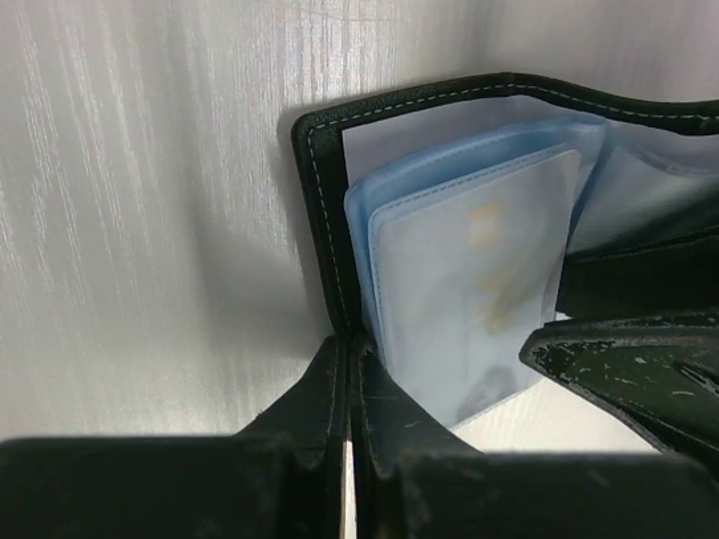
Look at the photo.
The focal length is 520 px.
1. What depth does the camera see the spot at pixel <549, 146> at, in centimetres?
About 13.4 centimetres
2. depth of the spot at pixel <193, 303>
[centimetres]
About 12.5 centimetres
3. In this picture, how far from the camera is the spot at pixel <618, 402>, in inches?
About 5.0 inches
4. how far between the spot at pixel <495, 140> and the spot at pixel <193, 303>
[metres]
About 0.083 metres
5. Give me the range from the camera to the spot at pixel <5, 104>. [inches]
About 3.7 inches
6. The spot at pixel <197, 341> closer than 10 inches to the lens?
Yes
